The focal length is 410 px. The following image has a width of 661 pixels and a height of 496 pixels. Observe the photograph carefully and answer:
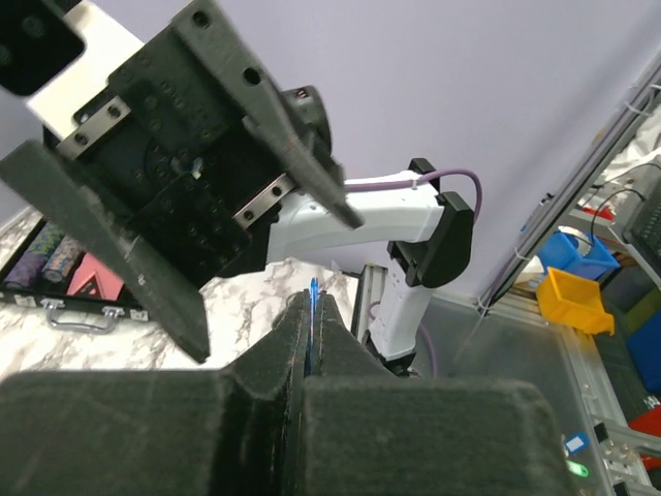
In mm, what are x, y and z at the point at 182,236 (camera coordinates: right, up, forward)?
(-77, 9, 205)

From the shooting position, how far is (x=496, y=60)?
2.121 ft

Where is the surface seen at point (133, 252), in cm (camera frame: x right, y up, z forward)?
(-8.2, 0.0, 16.5)

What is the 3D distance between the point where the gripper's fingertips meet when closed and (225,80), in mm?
104

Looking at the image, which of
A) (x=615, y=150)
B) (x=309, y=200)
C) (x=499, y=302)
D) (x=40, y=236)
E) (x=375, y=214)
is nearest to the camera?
(x=309, y=200)

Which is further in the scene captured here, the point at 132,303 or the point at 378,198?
the point at 132,303

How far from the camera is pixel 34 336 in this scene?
66.0cm

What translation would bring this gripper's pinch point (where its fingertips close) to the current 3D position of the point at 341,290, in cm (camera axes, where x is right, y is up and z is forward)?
(2.4, -6.6, 76.1)

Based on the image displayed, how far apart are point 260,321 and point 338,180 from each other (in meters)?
0.673

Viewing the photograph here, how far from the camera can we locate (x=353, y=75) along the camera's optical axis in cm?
69.7

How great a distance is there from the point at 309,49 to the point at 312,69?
0.034 meters

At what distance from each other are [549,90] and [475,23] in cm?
16.9

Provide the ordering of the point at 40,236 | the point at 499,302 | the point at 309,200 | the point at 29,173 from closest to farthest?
1. the point at 29,173
2. the point at 309,200
3. the point at 40,236
4. the point at 499,302

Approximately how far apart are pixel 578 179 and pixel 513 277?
25.6cm

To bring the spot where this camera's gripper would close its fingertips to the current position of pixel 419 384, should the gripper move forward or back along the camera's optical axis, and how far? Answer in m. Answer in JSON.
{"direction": "back", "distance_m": 0.116}

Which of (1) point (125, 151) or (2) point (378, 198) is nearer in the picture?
(1) point (125, 151)

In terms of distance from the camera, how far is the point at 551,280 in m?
1.002

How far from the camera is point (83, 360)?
0.654 m

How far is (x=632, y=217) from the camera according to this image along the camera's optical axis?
2.201ft

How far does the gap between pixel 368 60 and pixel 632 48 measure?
15.79 inches

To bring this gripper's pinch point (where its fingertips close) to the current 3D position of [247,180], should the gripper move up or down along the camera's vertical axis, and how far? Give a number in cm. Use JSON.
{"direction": "up", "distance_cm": 5.8}

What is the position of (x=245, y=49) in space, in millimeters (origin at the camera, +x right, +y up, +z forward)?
(-38, 89, 175)

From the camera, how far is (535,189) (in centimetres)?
78.6

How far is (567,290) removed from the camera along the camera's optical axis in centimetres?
102.8

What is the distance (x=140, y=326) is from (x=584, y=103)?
0.855 metres

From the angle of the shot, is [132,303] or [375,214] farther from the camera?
[132,303]

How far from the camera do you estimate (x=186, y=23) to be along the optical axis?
0.563 ft
